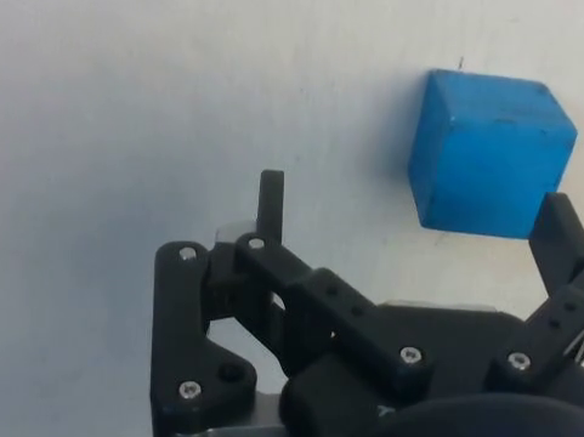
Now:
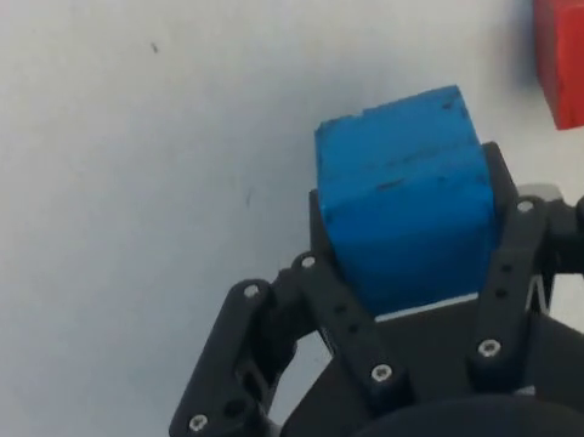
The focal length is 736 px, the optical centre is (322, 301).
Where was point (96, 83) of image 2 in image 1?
[382, 73]
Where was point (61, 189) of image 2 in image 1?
[264, 164]
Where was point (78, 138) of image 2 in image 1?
[322, 120]
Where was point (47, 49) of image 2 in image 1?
[360, 20]
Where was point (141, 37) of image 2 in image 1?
[458, 48]
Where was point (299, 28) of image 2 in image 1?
out of view
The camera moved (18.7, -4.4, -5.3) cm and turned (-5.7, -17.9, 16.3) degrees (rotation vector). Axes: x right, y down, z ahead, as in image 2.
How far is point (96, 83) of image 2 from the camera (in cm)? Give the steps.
Match in image 1: (382, 73)
Lens distortion: small
Corrected for the turn = (382, 73) rotated by (5.7, 17.9, -16.3) degrees = (544, -71)
Disparity in x = 544 - 96 = 448 px
Pixels from centre = 544 - 322 = 222 px
Depth = (focal length · move right - pixels from centre · move ahead) / disparity = (736 · 18.7 - 222 · (-5.3)) / 448 = (13763.2 - (-1176.6)) / 448 = 14939.8 / 448 = 33.3 cm
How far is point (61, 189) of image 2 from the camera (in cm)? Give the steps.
Match in image 1: (264, 164)
Lens distortion: small
Corrected for the turn = (264, 164) rotated by (5.7, 17.9, -16.3) degrees = (446, 73)
Disparity in x = 446 - 61 = 385 px
Pixels from centre = 446 - 322 = 124 px
Depth = (focal length · move right - pixels from centre · move ahead) / disparity = (736 · 18.7 - 124 · (-5.3)) / 385 = (13763.2 - (-657.2)) / 385 = 14420.4 / 385 = 37.5 cm
